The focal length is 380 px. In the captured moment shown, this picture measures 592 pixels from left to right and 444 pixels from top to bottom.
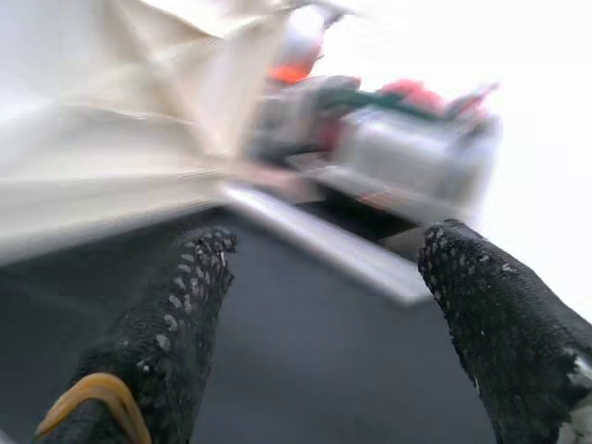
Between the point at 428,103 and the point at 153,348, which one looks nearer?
the point at 153,348

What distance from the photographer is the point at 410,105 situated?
2.836 ft

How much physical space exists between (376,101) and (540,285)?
2.861ft

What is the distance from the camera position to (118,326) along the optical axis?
60 mm

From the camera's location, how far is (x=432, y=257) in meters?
0.094

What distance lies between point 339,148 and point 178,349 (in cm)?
80.1

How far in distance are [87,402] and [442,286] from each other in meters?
0.074

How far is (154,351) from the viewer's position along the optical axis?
0.058m

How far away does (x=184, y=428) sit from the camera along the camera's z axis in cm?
6.4

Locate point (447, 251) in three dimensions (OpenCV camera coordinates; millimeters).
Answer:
(35, 7, 87)

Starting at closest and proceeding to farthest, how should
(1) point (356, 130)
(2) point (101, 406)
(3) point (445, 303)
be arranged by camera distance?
(2) point (101, 406), (3) point (445, 303), (1) point (356, 130)

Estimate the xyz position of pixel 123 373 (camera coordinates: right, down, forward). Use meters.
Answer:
(-0.026, 0.023, 0.055)

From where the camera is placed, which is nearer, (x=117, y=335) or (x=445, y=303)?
(x=117, y=335)

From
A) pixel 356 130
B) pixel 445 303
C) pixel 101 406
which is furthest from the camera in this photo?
pixel 356 130

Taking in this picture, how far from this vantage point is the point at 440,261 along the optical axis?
0.294 ft

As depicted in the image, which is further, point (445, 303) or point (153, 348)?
point (445, 303)

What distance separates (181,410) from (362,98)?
0.896 metres

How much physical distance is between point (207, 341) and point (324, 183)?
2.647 feet

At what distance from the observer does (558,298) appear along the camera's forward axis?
0.213 feet

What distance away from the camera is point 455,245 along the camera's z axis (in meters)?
0.086

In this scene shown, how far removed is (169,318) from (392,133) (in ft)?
2.658

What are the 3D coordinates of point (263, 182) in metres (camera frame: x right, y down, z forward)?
(-0.074, -0.080, 0.812)

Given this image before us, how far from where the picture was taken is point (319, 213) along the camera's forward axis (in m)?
0.779
